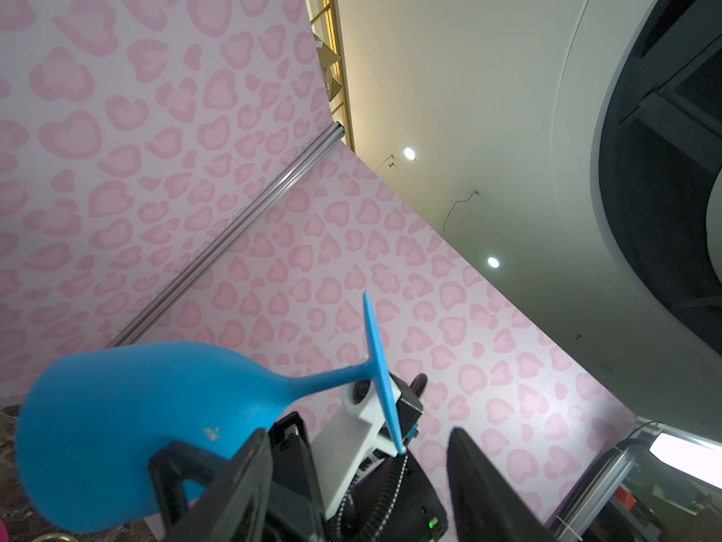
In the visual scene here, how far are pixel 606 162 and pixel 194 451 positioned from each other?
7.563ft

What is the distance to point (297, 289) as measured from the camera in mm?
816

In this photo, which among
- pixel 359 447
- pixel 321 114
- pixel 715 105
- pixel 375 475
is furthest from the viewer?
pixel 715 105

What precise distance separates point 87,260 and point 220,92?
38.6 centimetres

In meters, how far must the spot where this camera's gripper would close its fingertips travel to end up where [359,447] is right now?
0.111

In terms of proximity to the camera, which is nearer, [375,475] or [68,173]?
[375,475]

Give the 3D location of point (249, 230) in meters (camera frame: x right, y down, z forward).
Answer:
(-0.314, -0.105, 0.844)

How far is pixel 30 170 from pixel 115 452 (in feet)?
1.607

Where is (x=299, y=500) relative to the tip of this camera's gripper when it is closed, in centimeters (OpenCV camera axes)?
(-2.9, 5.9, 6.1)

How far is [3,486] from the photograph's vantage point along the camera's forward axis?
50.7 cm

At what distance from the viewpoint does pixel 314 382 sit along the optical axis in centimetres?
17.3

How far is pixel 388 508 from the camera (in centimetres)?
21.8

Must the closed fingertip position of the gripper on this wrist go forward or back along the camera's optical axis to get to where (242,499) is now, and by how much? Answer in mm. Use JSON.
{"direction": "back", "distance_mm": 22}

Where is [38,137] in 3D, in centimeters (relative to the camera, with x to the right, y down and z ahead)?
(-42.7, -16.6, 39.2)

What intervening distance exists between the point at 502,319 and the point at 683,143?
1.803 metres

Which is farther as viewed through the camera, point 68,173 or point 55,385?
point 68,173

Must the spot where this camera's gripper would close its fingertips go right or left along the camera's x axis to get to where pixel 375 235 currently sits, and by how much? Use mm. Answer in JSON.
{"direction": "right", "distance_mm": 40}

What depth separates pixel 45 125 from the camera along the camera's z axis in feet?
1.280

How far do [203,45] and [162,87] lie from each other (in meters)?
0.090

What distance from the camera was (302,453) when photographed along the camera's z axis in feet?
0.624

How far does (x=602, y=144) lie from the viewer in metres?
1.659

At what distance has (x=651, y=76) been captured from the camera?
159.1 cm

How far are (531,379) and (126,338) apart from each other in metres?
1.030

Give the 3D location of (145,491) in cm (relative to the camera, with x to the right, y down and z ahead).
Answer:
(-9.7, 9.3, 13.5)

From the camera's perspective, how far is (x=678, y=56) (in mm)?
1477

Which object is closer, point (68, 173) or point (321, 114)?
point (68, 173)

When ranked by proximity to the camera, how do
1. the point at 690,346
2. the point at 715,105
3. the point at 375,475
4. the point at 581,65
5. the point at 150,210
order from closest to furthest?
the point at 375,475, the point at 150,210, the point at 581,65, the point at 715,105, the point at 690,346
